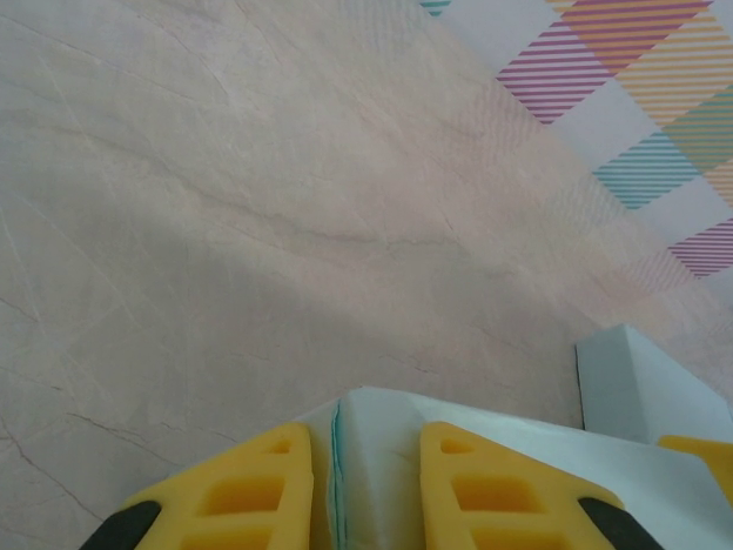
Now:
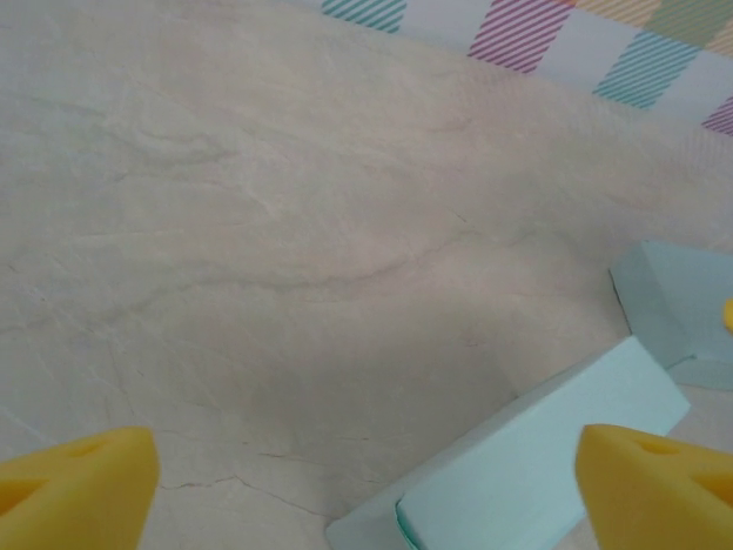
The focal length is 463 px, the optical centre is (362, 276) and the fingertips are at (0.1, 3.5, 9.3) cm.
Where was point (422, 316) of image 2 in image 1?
[375, 310]
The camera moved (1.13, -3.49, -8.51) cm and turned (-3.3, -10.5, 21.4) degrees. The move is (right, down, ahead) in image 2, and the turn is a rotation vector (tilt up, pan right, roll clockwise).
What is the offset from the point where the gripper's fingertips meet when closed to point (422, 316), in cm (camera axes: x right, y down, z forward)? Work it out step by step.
Same point in image 1: (375, 310)
Lens distortion: small
Corrected for the turn = (375, 310) rotated by (3.3, 10.5, -21.4) degrees = (466, 261)
Disparity in y = 261 - 316 = -55 px
Pixels from centre = 261 - 276 = -15 px
Depth = (focal length × move down - pixels from centre × move ahead) / disparity = (463 × (-3.49) - (-15) × (-8.51)) / (-55) = (-1615.87 - 127.65) / (-55) = -1743.52 / (-55) = 31.7 cm
Right of the camera = (x - centre x) × depth / focal length = (422 - 362) × 31.7 / 463 = 4.1 cm
Down from the camera = (y - centre y) × depth / focal length = (316 - 276) × 31.7 / 463 = 2.7 cm
From the fingertips = (right, down, depth) - fingertips = (4.1, 2.7, 31.7) - (0.1, 3.5, 9.3) = (4.0, -0.8, 22.4) cm
Between the fingers? no
